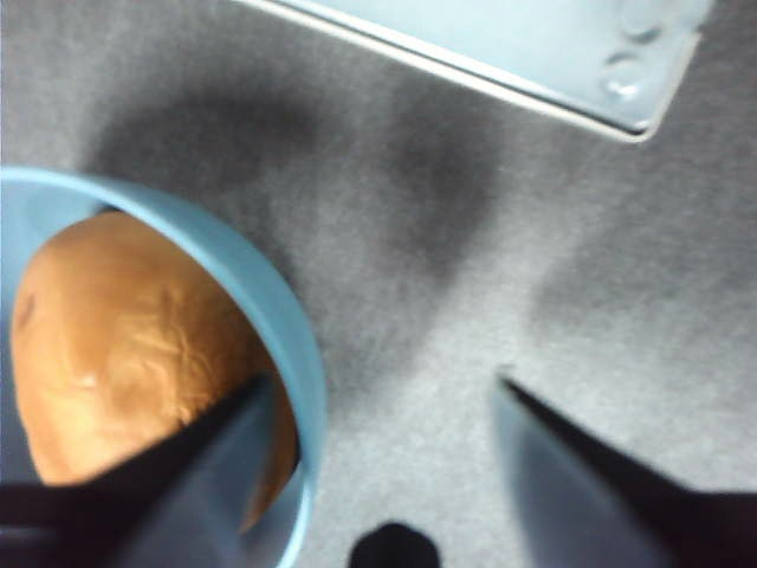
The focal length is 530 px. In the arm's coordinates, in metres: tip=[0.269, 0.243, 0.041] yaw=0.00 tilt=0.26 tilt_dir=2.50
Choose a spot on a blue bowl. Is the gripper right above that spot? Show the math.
Blue bowl: pixel (40, 201)
Spot straight below the gripper: (408, 344)
Error right in the picture ≈ -0.085 m
Error up in the picture ≈ 0.044 m
Picture right, in the arm's axes = (cos(yaw), sin(yaw)) = (cos(0.00), sin(0.00)) = (1.000, 0.000)
Picture up, in the arm's axes = (-sin(yaw), cos(yaw)) = (0.000, 1.000)
Move = error right × picture right + error up × picture up = -0.085 × (1.000, 0.000) + 0.044 × (0.000, 1.000) = (-0.085, 0.044) m
Target = tip + move = (0.269, 0.243) + (-0.085, 0.044) = (0.184, 0.287) m
Length of the move = √((-0.085)² + 0.044²) = 0.096 m
Lined up (within 0.02 m)? 0.096 ≥ 0.02, so no
